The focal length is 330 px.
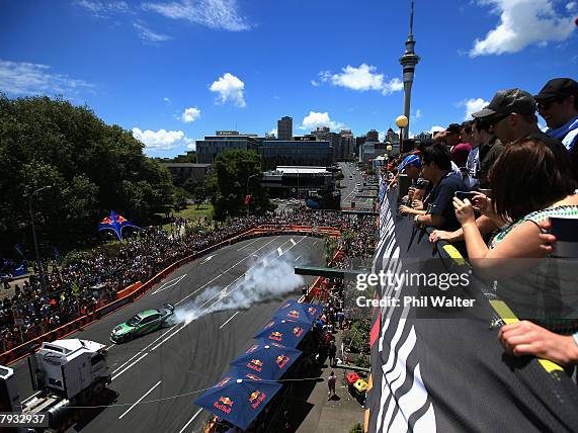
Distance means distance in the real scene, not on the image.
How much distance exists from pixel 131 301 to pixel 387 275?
70.6 feet

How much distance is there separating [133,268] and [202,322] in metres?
9.53

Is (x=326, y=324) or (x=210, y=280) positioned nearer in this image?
(x=326, y=324)

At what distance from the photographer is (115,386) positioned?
505 inches

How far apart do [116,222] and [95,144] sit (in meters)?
15.5

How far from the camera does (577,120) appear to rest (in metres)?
2.77

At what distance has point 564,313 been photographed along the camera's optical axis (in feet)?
4.79

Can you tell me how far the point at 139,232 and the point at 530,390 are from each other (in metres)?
42.4

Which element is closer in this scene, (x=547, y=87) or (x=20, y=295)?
(x=547, y=87)

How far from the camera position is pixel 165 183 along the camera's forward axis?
177 feet

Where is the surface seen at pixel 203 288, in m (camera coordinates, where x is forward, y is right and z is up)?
(23.02, -5.90, -5.02)

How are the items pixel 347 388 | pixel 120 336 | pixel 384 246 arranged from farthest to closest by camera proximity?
pixel 120 336 > pixel 347 388 > pixel 384 246

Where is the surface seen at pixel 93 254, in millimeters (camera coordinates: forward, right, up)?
(28670, -16869, -3282)

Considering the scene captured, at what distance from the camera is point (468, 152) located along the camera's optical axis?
600cm

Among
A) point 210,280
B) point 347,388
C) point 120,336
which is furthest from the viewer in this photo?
point 210,280

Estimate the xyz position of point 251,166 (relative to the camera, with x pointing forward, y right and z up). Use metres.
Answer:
(50.15, -5.67, 7.54)

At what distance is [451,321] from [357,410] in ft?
38.5

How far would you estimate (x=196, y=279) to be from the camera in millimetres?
24892

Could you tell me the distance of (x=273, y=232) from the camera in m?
41.8

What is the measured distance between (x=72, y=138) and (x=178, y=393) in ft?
115

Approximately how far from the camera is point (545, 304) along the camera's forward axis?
153 cm

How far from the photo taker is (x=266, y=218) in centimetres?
4528

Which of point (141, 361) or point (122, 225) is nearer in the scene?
point (141, 361)
